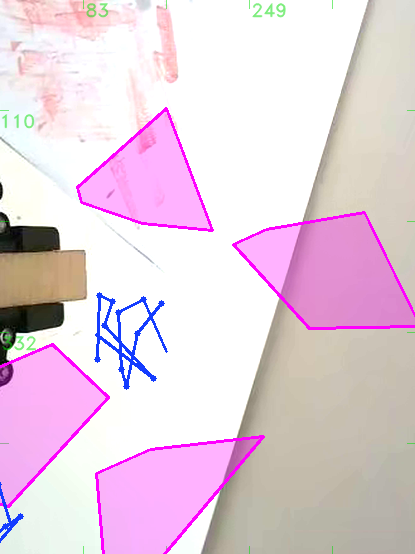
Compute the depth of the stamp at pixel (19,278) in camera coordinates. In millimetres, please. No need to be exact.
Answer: 146 millimetres.
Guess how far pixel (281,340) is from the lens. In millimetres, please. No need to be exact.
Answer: 385 millimetres.
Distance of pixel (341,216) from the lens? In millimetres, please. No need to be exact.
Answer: 408 millimetres.
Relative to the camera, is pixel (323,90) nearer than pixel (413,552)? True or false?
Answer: False.
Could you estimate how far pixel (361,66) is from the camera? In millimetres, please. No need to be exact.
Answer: 476 millimetres.
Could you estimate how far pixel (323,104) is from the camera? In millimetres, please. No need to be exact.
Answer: 433 millimetres.
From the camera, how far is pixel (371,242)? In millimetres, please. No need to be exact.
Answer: 381 millimetres.
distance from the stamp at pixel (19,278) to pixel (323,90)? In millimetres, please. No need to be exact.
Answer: 366 millimetres.
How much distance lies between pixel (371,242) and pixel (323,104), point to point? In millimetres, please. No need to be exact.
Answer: 136 millimetres.
